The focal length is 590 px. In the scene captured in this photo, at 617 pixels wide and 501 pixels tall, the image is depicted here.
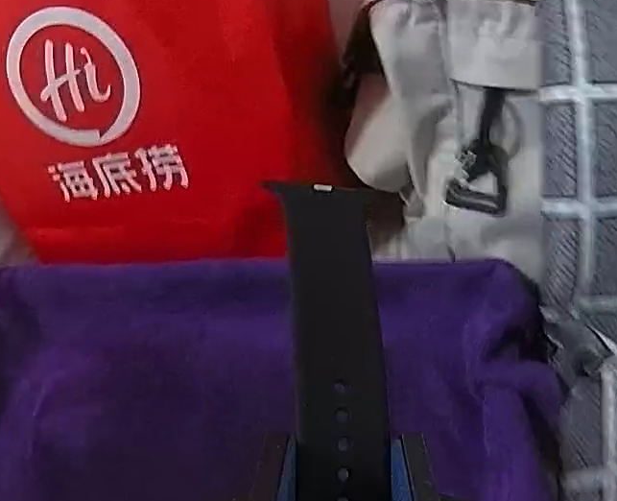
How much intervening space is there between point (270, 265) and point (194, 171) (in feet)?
0.220

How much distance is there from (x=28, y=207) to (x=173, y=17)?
0.186m

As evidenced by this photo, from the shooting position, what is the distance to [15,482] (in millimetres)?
288

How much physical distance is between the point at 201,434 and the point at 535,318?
17.5 centimetres

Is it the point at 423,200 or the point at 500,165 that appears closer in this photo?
the point at 500,165

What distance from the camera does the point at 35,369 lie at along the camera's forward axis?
353 mm

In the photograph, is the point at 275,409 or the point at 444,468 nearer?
the point at 444,468

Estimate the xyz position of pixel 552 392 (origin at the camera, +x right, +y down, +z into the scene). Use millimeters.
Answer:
(101, 58, 226)

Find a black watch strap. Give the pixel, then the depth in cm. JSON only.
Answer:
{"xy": [336, 376], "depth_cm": 12.4}

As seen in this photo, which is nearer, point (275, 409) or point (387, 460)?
point (387, 460)

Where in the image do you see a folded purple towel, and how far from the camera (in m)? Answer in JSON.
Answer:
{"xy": [159, 405], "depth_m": 0.310}

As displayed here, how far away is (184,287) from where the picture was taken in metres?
0.342

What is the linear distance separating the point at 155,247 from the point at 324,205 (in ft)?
0.766

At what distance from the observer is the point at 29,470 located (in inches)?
11.49

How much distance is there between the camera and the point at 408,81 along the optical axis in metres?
0.284

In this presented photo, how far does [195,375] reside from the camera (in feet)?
1.051

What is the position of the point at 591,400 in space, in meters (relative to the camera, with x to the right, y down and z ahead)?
(0.111, 0.058, 0.209)

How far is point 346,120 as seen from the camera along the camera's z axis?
353mm

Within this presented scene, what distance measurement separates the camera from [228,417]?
29.5 centimetres
